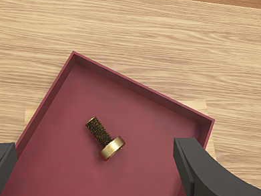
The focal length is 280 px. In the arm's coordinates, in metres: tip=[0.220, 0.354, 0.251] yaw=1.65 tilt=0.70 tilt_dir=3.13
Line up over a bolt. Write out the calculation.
Bolt: pixel (105, 139)
Going straight down, the gripper lands at: (92, 167)
Gap right in the image ≈ 0.017 m
Gap up in the image ≈ 0.033 m
Image right, in the arm's axes = (cos(yaw), sin(yaw)) = (cos(1.65), sin(1.65)) = (-0.079, 0.997)
Image up, in the arm's axes = (-sin(yaw), cos(yaw)) = (-0.997, -0.079)
Move = gap right × image right + gap up × image up = 0.017 × (-0.079, 0.997) + 0.033 × (-0.997, -0.079) = (-0.034, 0.014) m
Target = tip + move = (0.220, 0.354) + (-0.034, 0.014) = (0.186, 0.368) m
Length of the move = √((-0.034)² + 0.014²) = 0.037 m
Lined up before the move (within 0.02 m)? 0.037 ≥ 0.02, so no
